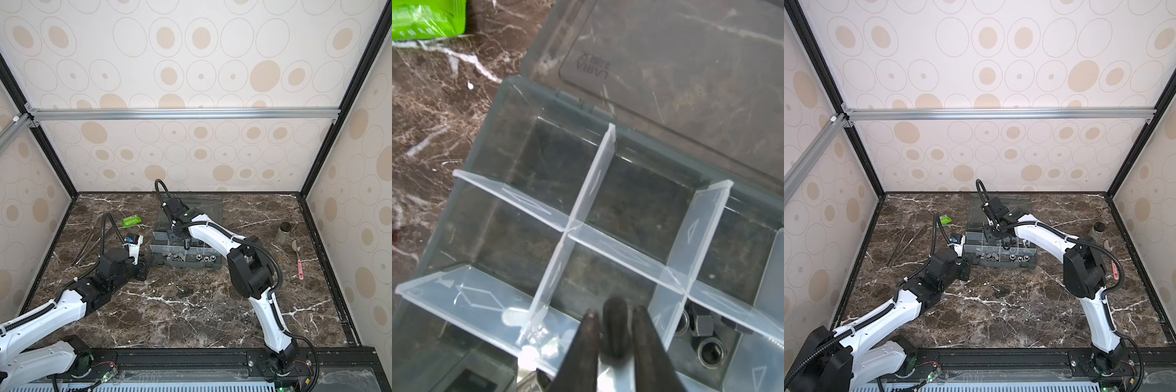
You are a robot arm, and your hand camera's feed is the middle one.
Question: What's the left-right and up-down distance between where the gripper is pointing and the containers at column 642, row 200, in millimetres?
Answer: right: 23 / up: 3

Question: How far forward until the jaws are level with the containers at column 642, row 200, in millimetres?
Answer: 94

